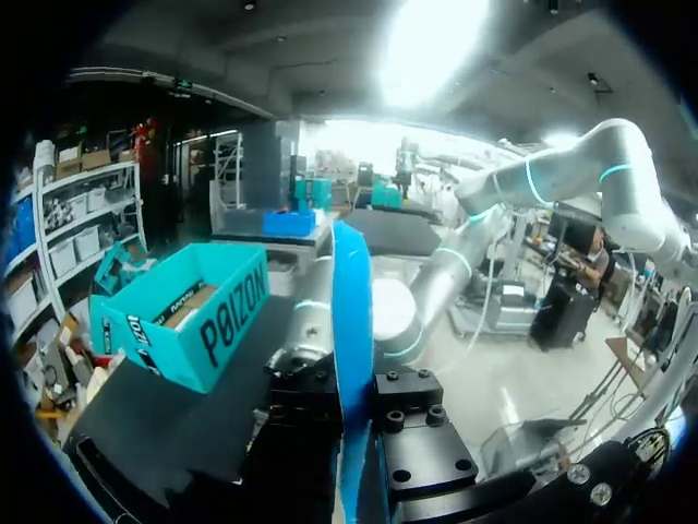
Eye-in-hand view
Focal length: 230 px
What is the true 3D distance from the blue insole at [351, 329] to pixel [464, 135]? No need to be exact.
~6.1 m.

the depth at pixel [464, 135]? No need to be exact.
~4.5 m.

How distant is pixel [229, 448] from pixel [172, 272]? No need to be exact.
~0.5 m.

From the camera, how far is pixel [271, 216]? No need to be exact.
~1.4 m.

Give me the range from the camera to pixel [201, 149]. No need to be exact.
~3.4 m.

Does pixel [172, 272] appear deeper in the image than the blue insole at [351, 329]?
Yep.

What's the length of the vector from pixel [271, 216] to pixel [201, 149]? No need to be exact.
~3.8 m.

